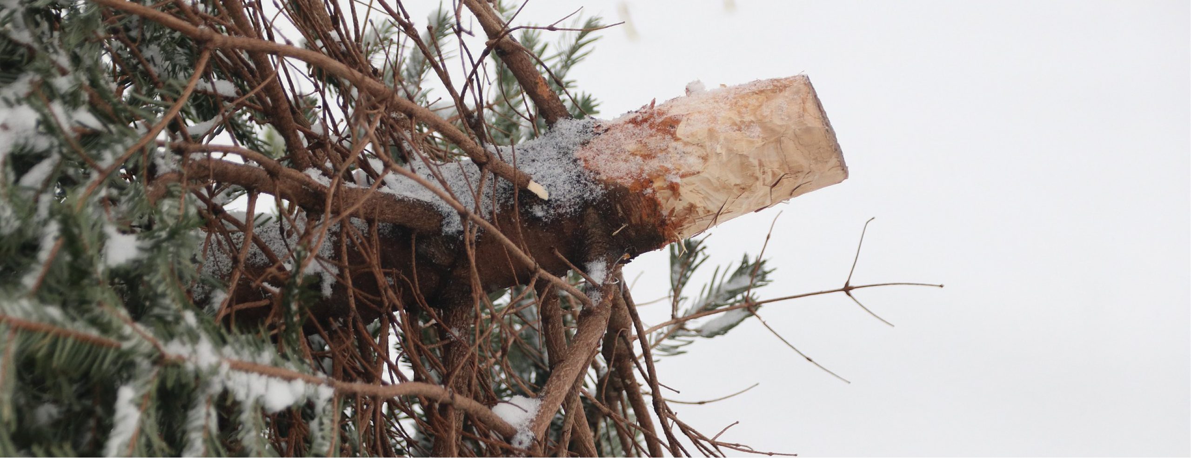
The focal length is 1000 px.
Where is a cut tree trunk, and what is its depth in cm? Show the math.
Pixel: (609, 213)
Endpoints: (232, 318), (828, 122)
Apparent size = sqrt((828 - 232)^2 + (318 - 122)^2) = 627 px
Actual size ≈ 42.0 cm
Depth = focal length * actual size / apparent size = 1000 * 42.0 / 627 = 67.0 cm
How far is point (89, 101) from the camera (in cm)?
49.8
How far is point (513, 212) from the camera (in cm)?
66.9
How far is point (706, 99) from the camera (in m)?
0.689
